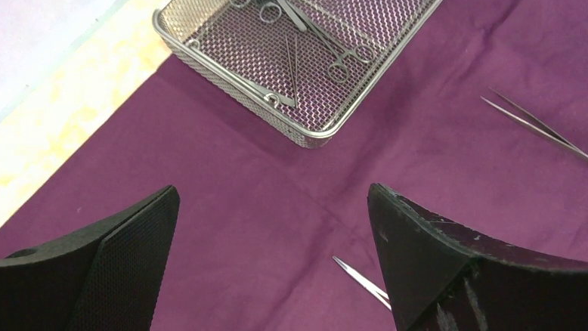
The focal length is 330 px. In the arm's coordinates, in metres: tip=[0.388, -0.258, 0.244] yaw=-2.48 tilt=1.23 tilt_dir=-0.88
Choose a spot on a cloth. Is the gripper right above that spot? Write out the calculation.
Cloth: pixel (273, 215)
Going straight down, the gripper lands at: (288, 237)
Offset right in the image ≈ -0.017 m
Offset up in the image ≈ 0.024 m
Image right, in the arm's axes = (cos(yaw), sin(yaw)) = (cos(-2.48), sin(-2.48)) = (-0.789, -0.614)
Image up, in the arm's axes = (-sin(yaw), cos(yaw)) = (0.614, -0.789)
Move = offset right × image right + offset up × image up = -0.017 × (-0.789, -0.614) + 0.024 × (0.614, -0.789) = (0.028, -0.008) m
New position = tip + move = (0.388, -0.258) + (0.028, -0.008) = (0.416, -0.266) m
Length of the move = √(0.028² + (-0.008)²) = 0.029 m
Lined up (within 0.02 m)? 0.029 ≥ 0.02, so no
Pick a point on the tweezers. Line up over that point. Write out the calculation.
Tweezers: pixel (530, 122)
Going straight down, the gripper lands at: (288, 237)
Offset right in the image ≈ 0.286 m
Offset up in the image ≈ 0.128 m
Image right, in the arm's axes = (cos(yaw), sin(yaw)) = (cos(-2.48), sin(-2.48)) = (-0.789, -0.614)
Image up, in the arm's axes = (-sin(yaw), cos(yaw)) = (0.614, -0.789)
Move = offset right × image right + offset up × image up = 0.286 × (-0.789, -0.614) + 0.128 × (0.614, -0.789) = (-0.147, -0.277) m
New position = tip + move = (0.388, -0.258) + (-0.147, -0.277) = (0.241, -0.535) m
Length of the move = √((-0.147)² + (-0.277)²) = 0.314 m
Already lined up (within 0.02 m)? 0.314 ≥ 0.02, so no
